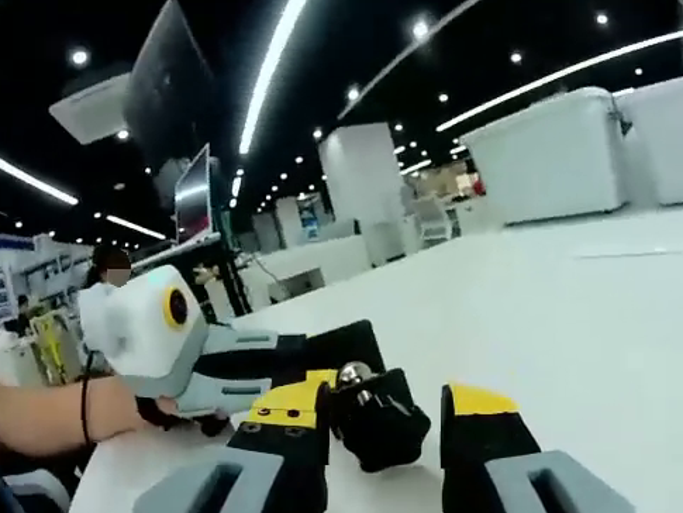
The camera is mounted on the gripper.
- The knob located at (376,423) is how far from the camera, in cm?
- Approximately 9.8 centimetres
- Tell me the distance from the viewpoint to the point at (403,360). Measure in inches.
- Approximately 9.7 inches
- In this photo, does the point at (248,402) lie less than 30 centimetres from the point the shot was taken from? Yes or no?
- Yes
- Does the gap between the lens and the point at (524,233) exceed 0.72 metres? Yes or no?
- No
